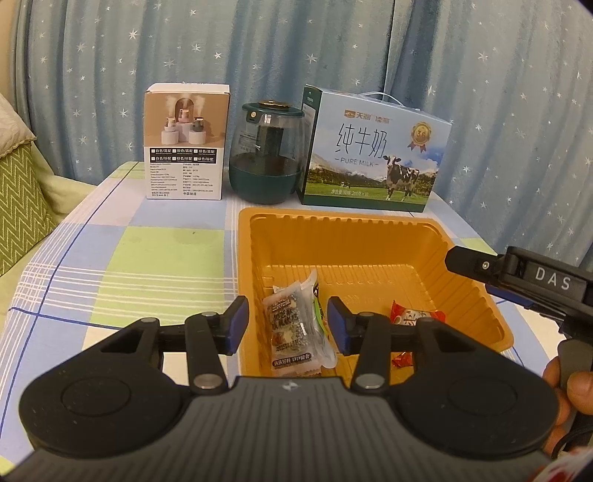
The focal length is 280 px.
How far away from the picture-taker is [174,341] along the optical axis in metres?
0.090

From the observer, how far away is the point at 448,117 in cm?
61.7

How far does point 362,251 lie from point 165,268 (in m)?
0.250

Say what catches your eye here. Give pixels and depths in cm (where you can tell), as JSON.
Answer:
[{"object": "dark green jar", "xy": [267, 152], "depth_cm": 42.8}, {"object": "red snack packet", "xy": [411, 315]}, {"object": "white box", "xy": [185, 141], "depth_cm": 39.6}, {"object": "checked tablecloth", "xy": [122, 259], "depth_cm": 30.6}, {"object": "star-print curtain", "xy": [296, 45], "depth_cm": 61.4}, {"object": "orange tray", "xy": [348, 241], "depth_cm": 34.3}]

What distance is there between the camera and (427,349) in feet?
0.235

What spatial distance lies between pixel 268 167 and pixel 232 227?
0.378 ft

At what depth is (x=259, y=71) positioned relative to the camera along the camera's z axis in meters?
0.628

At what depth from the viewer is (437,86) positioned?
54.6cm

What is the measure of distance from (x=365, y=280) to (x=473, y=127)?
608 mm

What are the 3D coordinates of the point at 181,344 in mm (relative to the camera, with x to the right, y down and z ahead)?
(-40, 40, 91)

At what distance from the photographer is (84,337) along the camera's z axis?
0.208 metres

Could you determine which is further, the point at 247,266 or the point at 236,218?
the point at 236,218

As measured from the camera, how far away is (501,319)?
0.228 metres

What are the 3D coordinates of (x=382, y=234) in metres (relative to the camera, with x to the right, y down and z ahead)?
(0.121, -0.001, 0.347)

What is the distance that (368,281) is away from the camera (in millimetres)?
342

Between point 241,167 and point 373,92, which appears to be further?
point 373,92

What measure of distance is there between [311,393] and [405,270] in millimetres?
353

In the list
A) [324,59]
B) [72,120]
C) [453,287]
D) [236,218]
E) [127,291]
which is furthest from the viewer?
[72,120]
